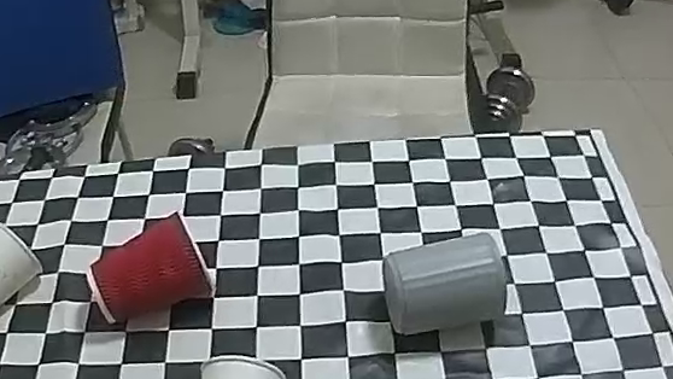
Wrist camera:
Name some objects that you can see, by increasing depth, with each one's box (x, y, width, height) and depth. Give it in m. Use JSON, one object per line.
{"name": "gray cup", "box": [384, 232, 124, 102], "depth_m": 0.683}
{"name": "red cup", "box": [88, 214, 124, 108], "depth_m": 0.698}

